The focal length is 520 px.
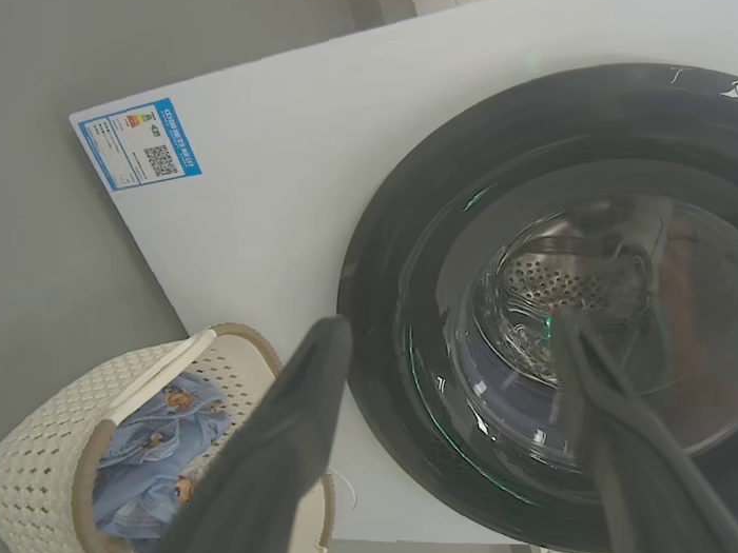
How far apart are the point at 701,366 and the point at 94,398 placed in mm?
525

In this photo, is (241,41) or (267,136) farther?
(241,41)

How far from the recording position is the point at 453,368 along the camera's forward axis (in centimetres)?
50.3

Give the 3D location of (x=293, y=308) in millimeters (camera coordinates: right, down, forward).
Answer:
(-71, 32, 532)

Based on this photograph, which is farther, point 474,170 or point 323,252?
point 323,252

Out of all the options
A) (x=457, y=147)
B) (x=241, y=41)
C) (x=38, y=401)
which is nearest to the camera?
(x=457, y=147)

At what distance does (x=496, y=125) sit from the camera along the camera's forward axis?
360mm

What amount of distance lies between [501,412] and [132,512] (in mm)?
343

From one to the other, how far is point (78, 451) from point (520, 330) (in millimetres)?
377

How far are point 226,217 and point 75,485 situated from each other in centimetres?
24.2

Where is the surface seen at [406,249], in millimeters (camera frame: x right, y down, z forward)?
(32, -22, 431)

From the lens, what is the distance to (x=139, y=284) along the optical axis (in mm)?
590

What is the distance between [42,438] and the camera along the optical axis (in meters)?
0.416

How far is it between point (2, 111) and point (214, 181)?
183 millimetres

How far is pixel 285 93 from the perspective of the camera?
431 millimetres

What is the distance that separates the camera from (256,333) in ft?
1.720

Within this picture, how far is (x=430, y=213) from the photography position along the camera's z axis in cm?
41.0

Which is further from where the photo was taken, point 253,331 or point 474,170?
point 253,331

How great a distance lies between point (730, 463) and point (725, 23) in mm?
389

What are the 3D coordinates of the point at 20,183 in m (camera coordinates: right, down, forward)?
(-0.297, -0.080, 0.497)

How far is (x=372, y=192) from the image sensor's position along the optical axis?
1.459 ft

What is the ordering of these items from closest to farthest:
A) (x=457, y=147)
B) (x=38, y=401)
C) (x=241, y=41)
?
(x=457, y=147) < (x=38, y=401) < (x=241, y=41)

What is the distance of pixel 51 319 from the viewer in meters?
0.506
